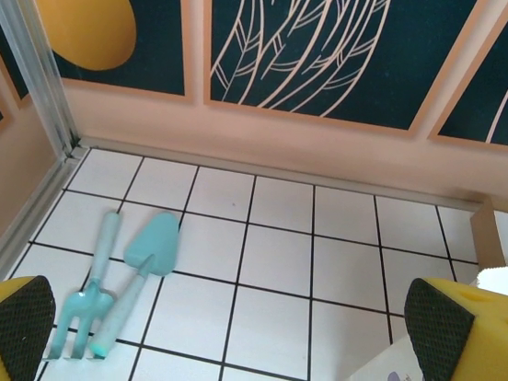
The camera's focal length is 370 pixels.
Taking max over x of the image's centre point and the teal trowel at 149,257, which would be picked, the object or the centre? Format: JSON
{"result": "the centre"}
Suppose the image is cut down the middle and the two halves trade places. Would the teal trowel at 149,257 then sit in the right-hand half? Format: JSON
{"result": "yes"}
